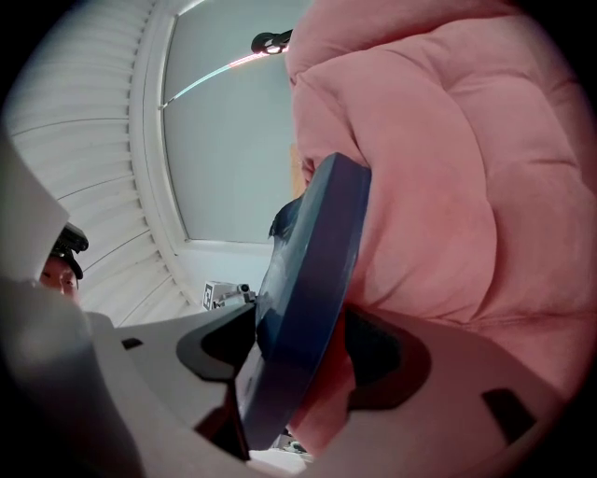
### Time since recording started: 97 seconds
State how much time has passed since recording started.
97 seconds

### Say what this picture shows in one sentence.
A white gripper with black fingertips holds a flat dark blue object in front of a padded pink surface.

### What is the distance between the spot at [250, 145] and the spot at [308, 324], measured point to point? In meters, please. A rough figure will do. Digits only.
1.28

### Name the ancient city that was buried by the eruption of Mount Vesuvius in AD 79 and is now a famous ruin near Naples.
Pompeii

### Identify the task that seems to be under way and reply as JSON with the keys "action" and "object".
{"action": "holding or moving an object with a gripper", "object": "flat dark blue item"}

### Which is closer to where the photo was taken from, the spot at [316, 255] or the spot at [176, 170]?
spot at [316, 255]

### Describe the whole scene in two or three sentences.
A wide-angle view shows a gripper holding a dark blue object, with plump pink upholstery filling the right side. Behind it are a white ridged wall or curtain and a large grey panel with a pale frame. Part of a person's face, with something dark on their head, is visible at the left edge.

